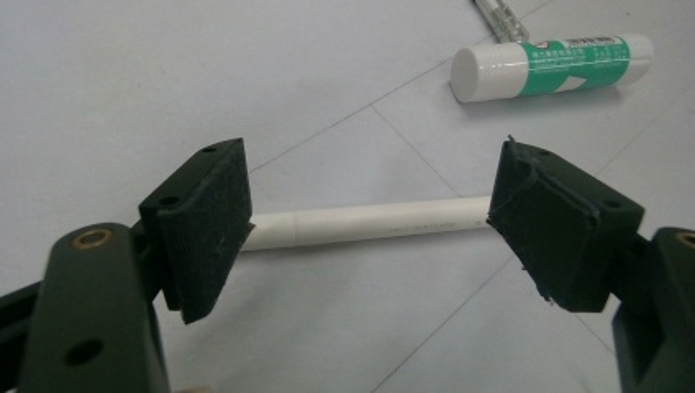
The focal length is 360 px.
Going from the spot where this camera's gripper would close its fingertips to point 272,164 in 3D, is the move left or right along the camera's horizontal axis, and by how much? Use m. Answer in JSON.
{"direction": "left", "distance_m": 0.036}

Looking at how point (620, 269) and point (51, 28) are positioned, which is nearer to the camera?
point (620, 269)

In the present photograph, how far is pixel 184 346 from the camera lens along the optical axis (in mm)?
116

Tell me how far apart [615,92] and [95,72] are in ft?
0.865

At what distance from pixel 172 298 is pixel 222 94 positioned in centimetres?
11.3

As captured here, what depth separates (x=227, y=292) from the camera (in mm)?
125

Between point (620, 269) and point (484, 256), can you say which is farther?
point (484, 256)

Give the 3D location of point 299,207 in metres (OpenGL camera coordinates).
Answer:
(-0.019, -0.004, -0.143)

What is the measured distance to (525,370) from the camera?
0.407 ft

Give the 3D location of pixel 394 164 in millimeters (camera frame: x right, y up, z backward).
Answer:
(21, 14, -157)

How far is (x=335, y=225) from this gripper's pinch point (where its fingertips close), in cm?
3.2

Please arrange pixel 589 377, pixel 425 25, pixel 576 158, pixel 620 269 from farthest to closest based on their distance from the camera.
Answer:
pixel 425 25 → pixel 576 158 → pixel 589 377 → pixel 620 269

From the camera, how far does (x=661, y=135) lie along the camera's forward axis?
18.2 cm

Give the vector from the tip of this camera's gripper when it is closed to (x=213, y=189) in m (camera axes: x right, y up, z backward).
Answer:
(-0.036, -0.003, 0.025)

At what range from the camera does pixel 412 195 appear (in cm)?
15.1

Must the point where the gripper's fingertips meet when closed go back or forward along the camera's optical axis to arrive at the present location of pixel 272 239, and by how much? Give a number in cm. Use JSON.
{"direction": "forward", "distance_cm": 2.1}

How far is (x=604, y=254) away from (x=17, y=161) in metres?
0.195

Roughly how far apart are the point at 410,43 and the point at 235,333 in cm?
16.6

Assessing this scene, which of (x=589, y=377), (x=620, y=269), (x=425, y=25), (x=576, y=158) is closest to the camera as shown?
(x=620, y=269)

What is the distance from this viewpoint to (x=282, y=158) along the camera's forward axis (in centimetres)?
15.3

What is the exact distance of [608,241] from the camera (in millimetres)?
70

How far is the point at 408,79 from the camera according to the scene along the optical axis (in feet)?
0.596

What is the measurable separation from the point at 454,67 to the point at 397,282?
0.358ft

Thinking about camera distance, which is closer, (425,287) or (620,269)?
(620,269)

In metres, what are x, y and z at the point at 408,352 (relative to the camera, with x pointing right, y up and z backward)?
(0.021, -0.054, -0.123)

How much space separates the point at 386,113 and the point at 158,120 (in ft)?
0.336

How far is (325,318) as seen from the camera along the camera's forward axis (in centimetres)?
12.5
